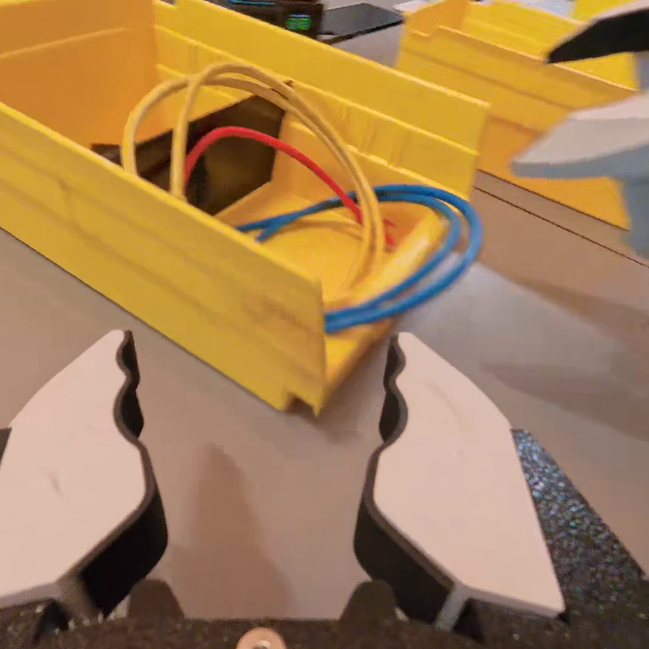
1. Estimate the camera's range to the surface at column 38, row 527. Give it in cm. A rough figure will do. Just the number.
6
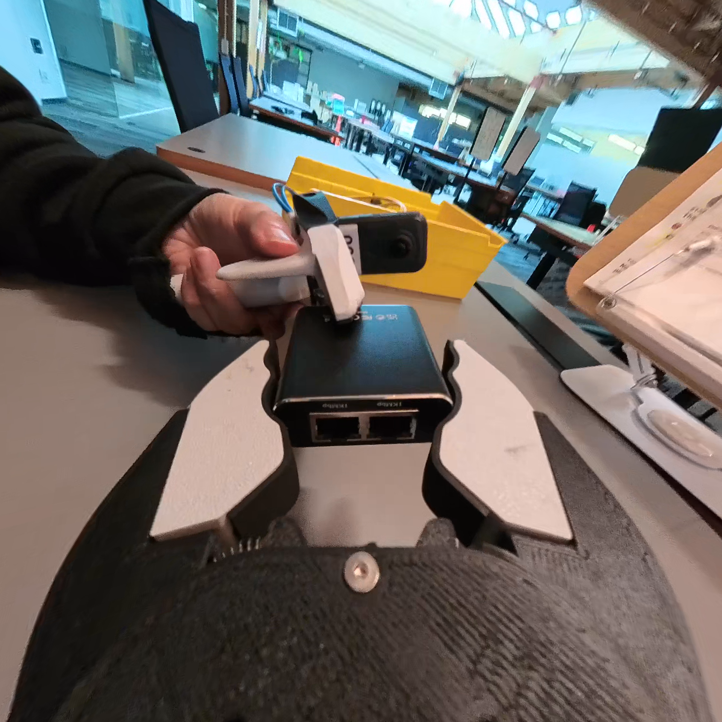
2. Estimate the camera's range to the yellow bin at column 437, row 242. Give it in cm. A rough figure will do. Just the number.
40
